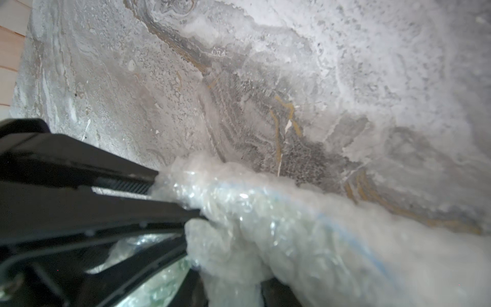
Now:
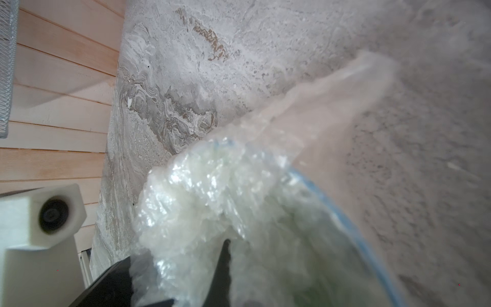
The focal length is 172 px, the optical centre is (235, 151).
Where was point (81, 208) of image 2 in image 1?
moved
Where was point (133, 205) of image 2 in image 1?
[75, 96]
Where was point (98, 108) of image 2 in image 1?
out of view
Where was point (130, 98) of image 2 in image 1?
out of view
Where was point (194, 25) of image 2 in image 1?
out of view
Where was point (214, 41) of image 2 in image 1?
out of view
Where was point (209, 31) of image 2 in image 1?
out of view
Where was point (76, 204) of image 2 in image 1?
moved
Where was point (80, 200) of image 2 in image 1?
moved
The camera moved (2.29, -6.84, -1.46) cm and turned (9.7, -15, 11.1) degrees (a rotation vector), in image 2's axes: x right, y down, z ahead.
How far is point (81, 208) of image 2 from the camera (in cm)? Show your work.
In image 1: it moved, so can't triangulate
Depth ≈ 10.6 cm
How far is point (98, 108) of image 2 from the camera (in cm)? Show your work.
In image 1: out of view, so can't triangulate
Depth ≈ 40.9 cm
